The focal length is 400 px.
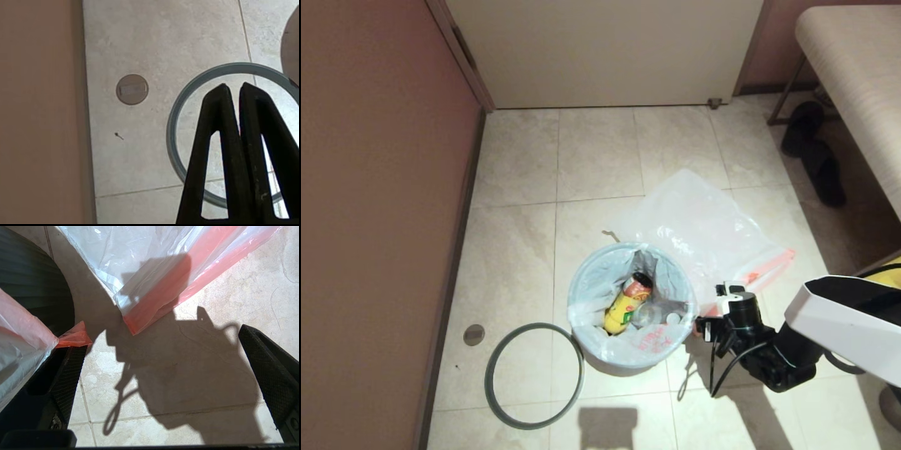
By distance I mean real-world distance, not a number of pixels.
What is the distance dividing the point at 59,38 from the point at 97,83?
12.8 centimetres

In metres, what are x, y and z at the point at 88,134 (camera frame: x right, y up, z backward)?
(-0.103, -0.038, -0.697)

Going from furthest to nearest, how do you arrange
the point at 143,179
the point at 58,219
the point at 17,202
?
the point at 143,179 > the point at 58,219 > the point at 17,202

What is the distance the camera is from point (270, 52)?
0.720 meters

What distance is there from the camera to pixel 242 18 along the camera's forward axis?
750 mm

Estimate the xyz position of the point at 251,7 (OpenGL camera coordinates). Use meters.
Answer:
(0.194, 0.201, -0.756)

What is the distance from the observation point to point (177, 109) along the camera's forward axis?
70.5cm

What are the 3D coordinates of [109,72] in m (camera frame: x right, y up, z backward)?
(-0.071, 0.071, -0.744)

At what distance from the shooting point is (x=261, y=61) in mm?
716

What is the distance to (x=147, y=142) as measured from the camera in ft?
2.289

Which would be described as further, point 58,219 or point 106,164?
point 106,164

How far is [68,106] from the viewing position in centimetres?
62.7

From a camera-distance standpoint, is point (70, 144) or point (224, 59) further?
point (224, 59)

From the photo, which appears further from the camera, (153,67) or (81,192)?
(153,67)

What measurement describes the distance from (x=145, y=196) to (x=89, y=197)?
0.090 metres

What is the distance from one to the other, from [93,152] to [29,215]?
254 mm

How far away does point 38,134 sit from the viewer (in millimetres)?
521

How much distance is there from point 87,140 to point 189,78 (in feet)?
0.687

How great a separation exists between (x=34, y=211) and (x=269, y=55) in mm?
477

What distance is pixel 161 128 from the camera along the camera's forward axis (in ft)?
2.300

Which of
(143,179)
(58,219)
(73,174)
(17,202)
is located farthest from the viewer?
(143,179)

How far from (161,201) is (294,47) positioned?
0.367m

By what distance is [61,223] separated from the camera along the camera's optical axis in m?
0.530
